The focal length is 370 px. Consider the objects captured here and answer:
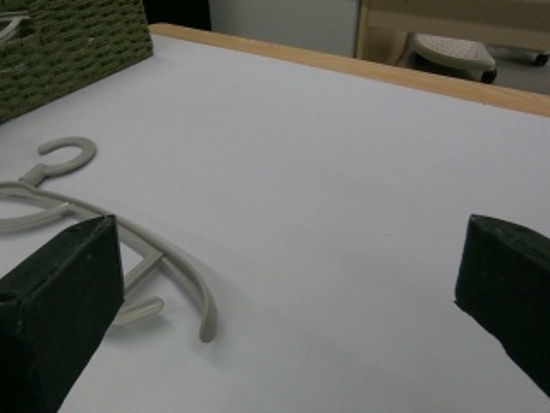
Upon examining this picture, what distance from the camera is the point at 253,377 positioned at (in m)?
0.192

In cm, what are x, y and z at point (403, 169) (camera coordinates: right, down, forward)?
(10.6, -3.1, 31.5)

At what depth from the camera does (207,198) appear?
29.7cm

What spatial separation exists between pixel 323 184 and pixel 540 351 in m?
0.234

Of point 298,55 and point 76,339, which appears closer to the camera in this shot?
point 76,339

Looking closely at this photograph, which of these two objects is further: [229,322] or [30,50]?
[30,50]

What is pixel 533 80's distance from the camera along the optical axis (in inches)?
65.70

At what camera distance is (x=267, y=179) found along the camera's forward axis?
312 millimetres

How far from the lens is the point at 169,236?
0.879 feet

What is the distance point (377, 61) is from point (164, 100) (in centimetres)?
143.7

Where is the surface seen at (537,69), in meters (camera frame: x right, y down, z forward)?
(1.180, -0.618, 1.738)

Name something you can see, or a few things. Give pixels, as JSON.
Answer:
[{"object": "hanger", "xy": [64, 207]}]

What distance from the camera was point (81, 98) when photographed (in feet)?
1.440

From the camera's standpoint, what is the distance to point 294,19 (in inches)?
59.37

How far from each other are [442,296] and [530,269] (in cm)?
16.2

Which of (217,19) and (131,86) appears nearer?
(131,86)

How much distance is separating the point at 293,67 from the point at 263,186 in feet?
0.769

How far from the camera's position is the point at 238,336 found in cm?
21.0
